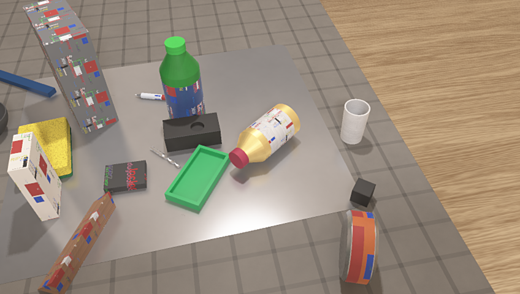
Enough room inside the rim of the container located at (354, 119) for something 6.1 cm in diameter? no
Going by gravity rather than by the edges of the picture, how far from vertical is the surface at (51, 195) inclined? about 0°
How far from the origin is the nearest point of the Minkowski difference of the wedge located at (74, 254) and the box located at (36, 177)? about 3.3 cm
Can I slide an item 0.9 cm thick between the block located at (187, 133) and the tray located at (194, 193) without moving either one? no
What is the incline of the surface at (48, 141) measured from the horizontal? about 0°
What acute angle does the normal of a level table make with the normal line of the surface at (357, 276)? about 84°
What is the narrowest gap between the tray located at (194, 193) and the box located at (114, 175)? about 3.6 cm
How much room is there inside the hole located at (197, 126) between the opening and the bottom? about 0.7 cm
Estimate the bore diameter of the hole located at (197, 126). about 2.2 cm
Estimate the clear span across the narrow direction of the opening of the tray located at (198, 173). about 4.5 cm
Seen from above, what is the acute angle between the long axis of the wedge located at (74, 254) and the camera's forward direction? about 15°
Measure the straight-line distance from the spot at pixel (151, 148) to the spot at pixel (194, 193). about 11.9 cm
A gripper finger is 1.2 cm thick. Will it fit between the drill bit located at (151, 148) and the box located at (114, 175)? yes
